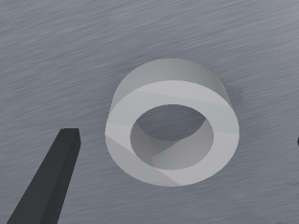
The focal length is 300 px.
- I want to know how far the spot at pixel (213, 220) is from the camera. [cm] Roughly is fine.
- It's 17 centimetres away.
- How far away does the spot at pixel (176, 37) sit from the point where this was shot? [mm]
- That's 111 millimetres.
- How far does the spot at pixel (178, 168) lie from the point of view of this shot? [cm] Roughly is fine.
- Maybe 12 centimetres.
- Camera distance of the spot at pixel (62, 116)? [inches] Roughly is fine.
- It's about 5 inches away.
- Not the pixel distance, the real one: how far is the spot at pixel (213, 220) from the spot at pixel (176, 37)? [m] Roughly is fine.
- roughly 0.11 metres
